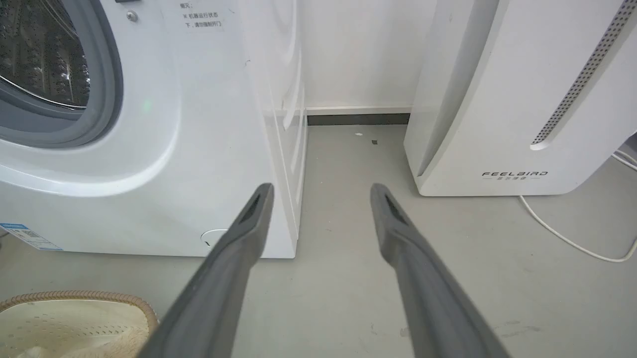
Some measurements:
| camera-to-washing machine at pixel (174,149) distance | 29.4 cm |
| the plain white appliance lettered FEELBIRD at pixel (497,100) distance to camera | 40.1 cm |
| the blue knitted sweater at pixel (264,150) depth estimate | not visible |
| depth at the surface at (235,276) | 7.1 cm |
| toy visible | no |
